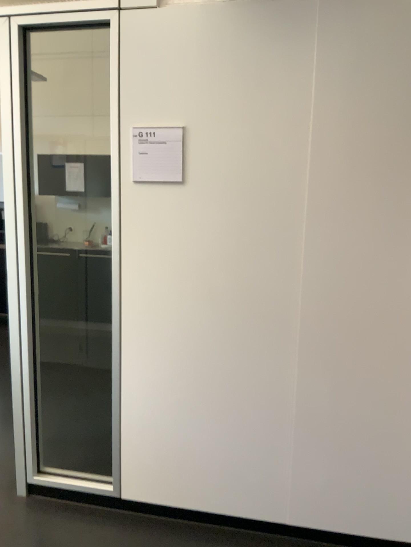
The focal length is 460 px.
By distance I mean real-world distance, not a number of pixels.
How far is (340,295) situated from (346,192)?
0.39 meters

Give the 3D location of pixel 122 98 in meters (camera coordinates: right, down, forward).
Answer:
(-0.33, -0.69, 1.82)

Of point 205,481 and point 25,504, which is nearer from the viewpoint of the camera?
point 205,481

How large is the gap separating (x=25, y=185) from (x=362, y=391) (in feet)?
5.39

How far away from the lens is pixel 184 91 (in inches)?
70.0

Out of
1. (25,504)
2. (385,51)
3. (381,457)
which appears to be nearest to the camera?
(385,51)

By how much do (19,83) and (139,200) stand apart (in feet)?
2.33

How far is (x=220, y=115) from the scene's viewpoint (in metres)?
1.77

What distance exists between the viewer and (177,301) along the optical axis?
191 centimetres

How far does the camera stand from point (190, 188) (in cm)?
183

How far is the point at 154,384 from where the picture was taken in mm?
1987

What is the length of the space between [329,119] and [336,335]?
0.82 m

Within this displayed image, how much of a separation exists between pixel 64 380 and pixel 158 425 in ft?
5.92

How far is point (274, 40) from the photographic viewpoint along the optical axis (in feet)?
5.53

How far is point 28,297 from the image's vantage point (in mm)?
2082

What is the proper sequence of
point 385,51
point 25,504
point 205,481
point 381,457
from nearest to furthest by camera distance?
point 385,51
point 381,457
point 205,481
point 25,504

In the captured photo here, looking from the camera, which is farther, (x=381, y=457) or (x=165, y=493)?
(x=165, y=493)

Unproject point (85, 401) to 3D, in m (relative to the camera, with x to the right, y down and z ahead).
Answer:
(-0.85, 0.91, 3.24)

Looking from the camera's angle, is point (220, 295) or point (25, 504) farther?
point (25, 504)

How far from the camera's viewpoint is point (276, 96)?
1715mm

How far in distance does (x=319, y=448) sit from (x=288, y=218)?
95cm

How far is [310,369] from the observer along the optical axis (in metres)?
1.84

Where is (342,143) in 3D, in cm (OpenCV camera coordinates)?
(50, -47, 169)
